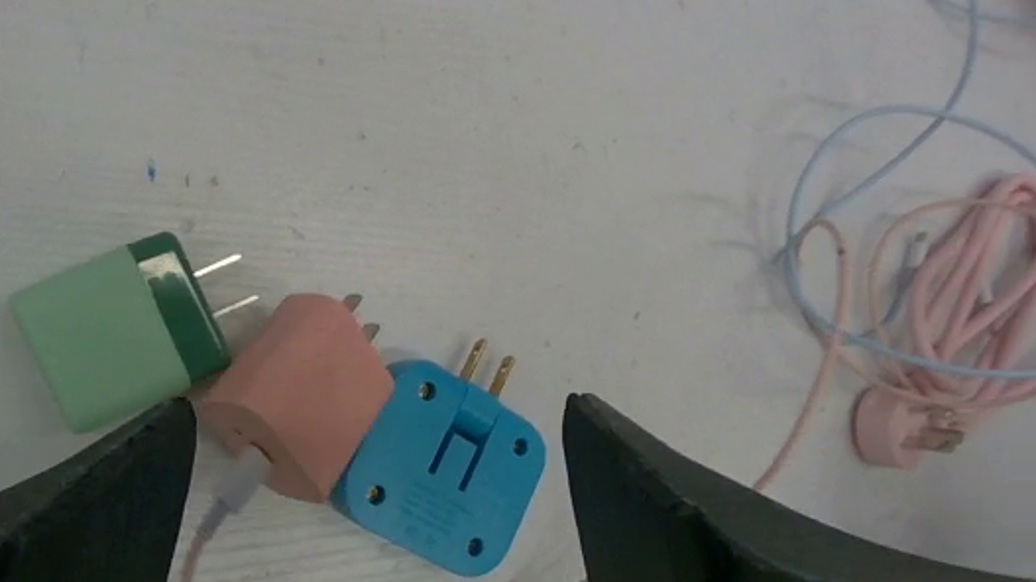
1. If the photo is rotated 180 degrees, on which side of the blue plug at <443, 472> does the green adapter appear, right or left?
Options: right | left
right
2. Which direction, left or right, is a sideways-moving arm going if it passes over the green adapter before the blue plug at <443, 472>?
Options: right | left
right
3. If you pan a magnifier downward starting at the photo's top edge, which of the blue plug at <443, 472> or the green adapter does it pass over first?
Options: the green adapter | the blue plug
the green adapter
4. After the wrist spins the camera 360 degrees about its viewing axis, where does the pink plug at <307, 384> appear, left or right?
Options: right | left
left
